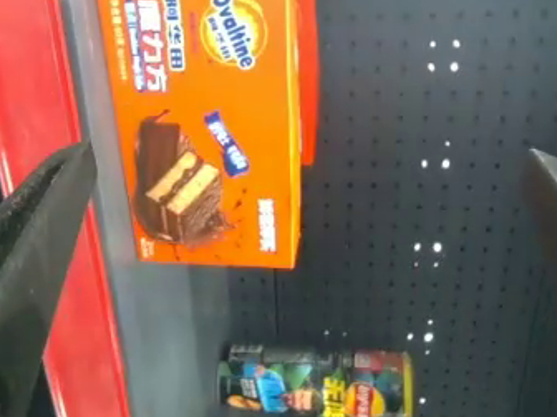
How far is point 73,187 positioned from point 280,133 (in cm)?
17.7

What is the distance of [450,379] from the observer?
2.262 ft

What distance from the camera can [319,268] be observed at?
24.42 inches

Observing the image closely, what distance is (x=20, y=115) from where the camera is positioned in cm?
24.0

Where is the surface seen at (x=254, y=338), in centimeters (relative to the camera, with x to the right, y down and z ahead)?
(-2.8, 15.7, 67.1)

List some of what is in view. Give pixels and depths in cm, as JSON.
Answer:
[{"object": "orange box", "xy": [203, 106], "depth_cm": 28.1}, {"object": "chip can", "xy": [312, 384], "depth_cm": 57.2}]

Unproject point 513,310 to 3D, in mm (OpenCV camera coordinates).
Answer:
(265, 114, 628)

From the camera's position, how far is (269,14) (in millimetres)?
255

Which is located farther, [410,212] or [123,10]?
[410,212]

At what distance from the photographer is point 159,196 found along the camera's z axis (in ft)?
1.011

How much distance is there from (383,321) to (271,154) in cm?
41.4

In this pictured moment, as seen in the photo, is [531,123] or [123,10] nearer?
[123,10]

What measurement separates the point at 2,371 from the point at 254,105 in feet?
0.690

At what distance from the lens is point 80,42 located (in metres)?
0.249

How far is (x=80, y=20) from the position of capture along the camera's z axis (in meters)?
0.248

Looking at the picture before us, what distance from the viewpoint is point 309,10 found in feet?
1.511

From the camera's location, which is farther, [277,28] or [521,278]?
[521,278]

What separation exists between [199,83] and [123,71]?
40 mm
